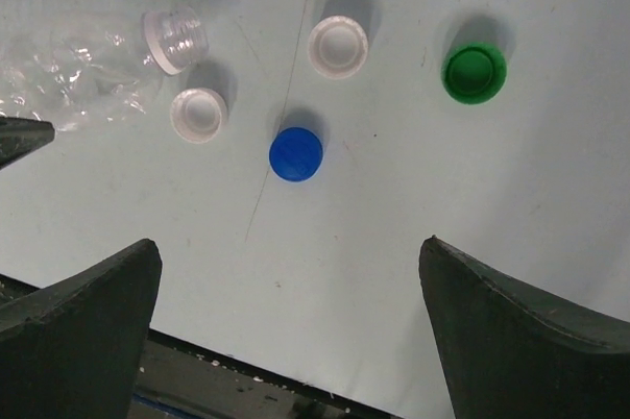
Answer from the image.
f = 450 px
> If this photo were flipped upside down, would the green cap at (475, 69) appear above the blue cap at (296, 147)?
a) no b) yes
a) no
> Turning the photo upside down by flipping it top to bottom, on which side would the green cap at (475, 69) appear, left or right?
a) left b) right
b) right
> Tap the blue cap at (296, 147) on its side nearest the green cap at (475, 69). Does it scoot right or left as the camera sees it?
a) right b) left
b) left
